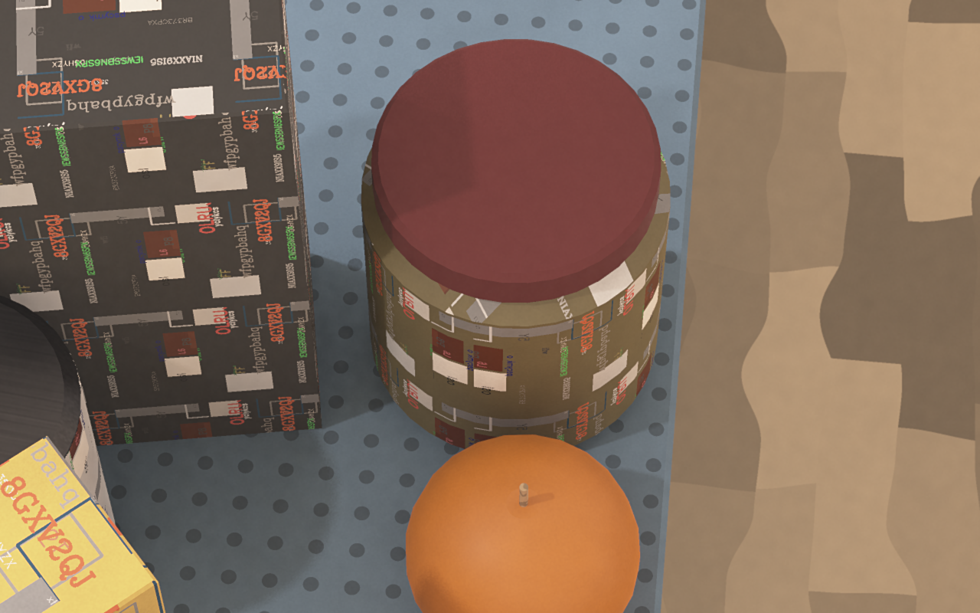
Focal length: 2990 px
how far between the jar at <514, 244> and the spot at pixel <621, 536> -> 9.0 centimeters
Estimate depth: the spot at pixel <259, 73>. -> 77.7 centimeters
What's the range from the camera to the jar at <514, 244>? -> 83.3 centimeters
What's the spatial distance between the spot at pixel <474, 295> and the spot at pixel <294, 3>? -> 20.3 centimeters
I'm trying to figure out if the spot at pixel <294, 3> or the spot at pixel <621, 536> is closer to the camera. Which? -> the spot at pixel <621, 536>
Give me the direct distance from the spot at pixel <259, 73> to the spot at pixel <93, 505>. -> 13.4 centimeters
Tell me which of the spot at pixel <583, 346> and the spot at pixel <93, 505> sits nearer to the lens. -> the spot at pixel <93, 505>
